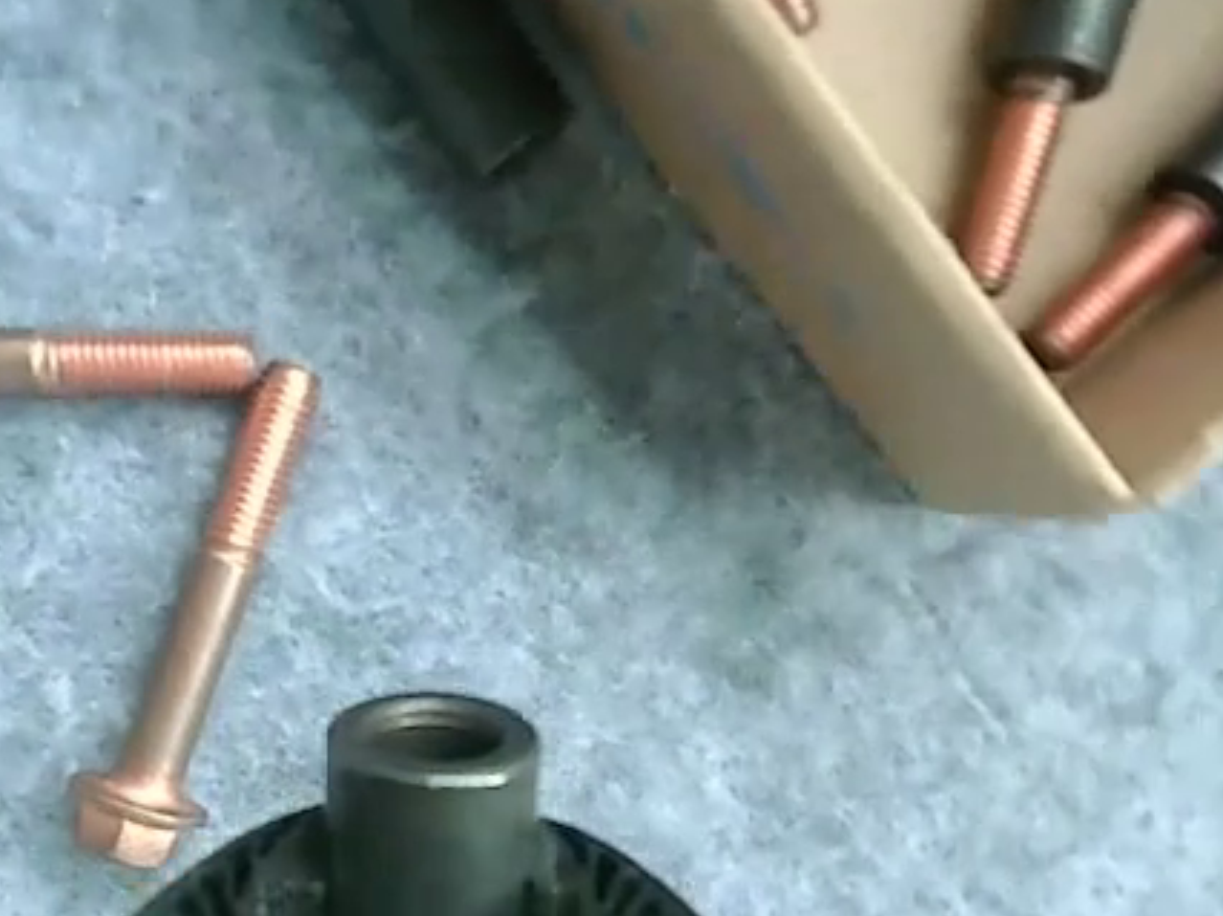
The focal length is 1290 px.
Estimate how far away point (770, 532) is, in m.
0.20
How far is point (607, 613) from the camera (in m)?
0.20
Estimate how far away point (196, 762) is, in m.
0.20
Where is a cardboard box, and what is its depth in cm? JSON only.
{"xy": [839, 294], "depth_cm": 17.4}
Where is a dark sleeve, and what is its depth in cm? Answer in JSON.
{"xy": [429, 908], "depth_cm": 10.4}
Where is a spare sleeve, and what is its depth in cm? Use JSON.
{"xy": [460, 47], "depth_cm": 17.7}
